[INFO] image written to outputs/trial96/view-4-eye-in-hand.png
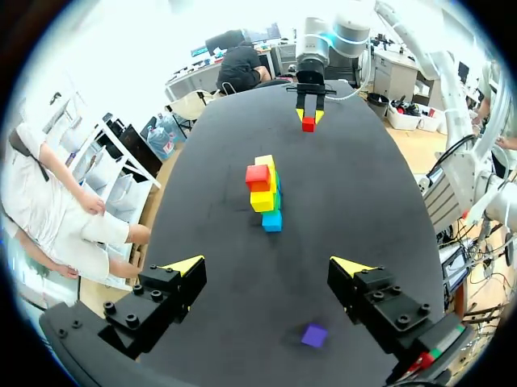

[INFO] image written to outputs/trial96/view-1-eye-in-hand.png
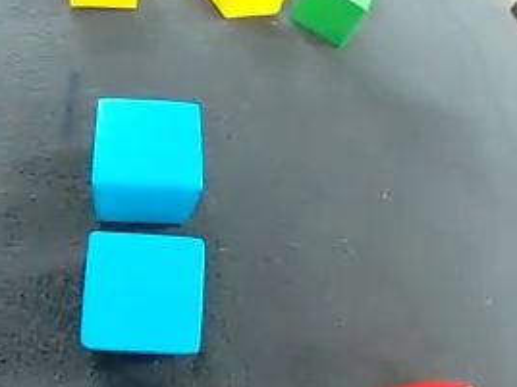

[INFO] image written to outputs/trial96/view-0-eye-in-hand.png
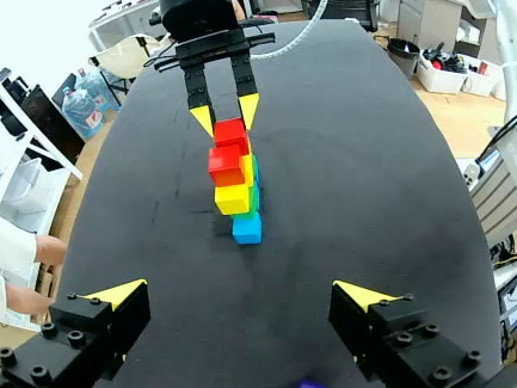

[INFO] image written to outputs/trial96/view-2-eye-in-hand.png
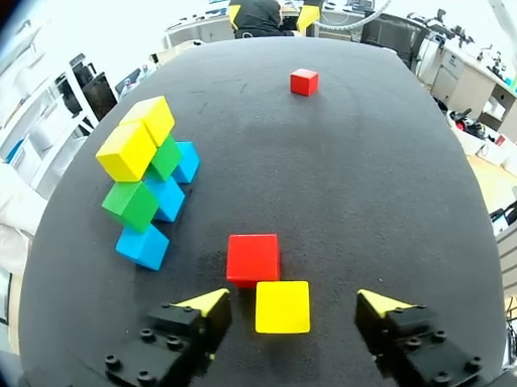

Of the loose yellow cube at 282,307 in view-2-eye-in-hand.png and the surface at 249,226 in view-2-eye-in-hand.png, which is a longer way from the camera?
When the loose yellow cube at 282,307 in view-2-eye-in-hand.png and the surface at 249,226 in view-2-eye-in-hand.png are compared by camera distance, the farther is the surface at 249,226 in view-2-eye-in-hand.png.
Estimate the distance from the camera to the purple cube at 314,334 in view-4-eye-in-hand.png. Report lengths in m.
The camera is separated from the purple cube at 314,334 in view-4-eye-in-hand.png by 0.179 m.
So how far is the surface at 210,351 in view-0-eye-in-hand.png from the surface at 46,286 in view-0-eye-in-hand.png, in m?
The straight-line distance between the surface at 210,351 in view-0-eye-in-hand.png and the surface at 46,286 in view-0-eye-in-hand.png is 1.515 m.
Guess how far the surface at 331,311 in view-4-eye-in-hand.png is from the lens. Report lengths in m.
The surface at 331,311 in view-4-eye-in-hand.png sits 0.214 m from the camera.
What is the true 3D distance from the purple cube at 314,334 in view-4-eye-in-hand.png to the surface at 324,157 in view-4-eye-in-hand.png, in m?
In the real scene, the purple cube at 314,334 in view-4-eye-in-hand.png and the surface at 324,157 in view-4-eye-in-hand.png are separated by 0.363 m, point to point.
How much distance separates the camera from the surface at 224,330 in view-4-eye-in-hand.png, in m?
The distance between the lens and the surface at 224,330 in view-4-eye-in-hand.png is 0.227 m.
